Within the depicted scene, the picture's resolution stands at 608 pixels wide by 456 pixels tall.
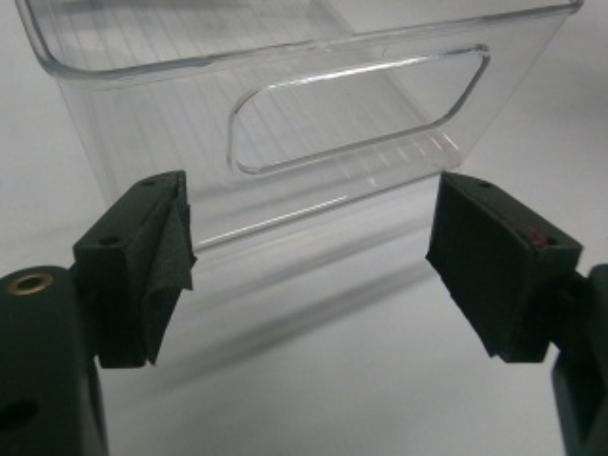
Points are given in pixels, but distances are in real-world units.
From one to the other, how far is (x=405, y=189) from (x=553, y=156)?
0.09m

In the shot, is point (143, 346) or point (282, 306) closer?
point (143, 346)

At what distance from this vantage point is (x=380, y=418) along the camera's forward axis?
0.13m

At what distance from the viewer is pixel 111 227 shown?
3.02 inches

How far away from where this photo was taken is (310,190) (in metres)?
0.17

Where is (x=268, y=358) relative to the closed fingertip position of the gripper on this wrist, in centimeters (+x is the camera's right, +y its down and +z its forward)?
(-1.3, 4.7, 2.5)

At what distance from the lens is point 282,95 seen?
0.20 metres

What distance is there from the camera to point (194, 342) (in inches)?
5.17

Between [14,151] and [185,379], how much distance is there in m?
0.11

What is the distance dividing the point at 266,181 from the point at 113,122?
0.09 metres

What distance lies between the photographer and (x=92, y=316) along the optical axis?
7.3 centimetres

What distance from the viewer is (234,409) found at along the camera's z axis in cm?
12.3

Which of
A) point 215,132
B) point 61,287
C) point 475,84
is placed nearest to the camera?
point 61,287

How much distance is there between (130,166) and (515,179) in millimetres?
176

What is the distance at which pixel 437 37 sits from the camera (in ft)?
0.36

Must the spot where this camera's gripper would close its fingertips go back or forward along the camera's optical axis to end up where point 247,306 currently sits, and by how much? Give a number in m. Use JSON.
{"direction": "forward", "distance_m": 0.034}

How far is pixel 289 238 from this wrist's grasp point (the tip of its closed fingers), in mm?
53

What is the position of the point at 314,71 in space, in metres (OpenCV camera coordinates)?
(0.002, -0.038, 0.100)

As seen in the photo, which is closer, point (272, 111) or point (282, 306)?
point (282, 306)

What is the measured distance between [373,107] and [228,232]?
0.339 ft

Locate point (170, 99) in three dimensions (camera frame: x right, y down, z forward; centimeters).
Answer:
(-2.9, -2.7, 8.7)

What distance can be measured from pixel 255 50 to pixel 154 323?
6.2cm

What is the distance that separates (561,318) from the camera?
0.08m

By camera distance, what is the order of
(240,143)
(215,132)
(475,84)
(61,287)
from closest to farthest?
1. (61,287)
2. (215,132)
3. (475,84)
4. (240,143)

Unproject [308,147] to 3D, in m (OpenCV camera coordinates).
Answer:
(0.002, -0.036, 0.184)

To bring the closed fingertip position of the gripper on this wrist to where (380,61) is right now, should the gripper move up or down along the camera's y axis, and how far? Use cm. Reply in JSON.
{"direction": "up", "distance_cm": 3.9}

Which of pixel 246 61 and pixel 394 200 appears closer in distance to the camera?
pixel 246 61
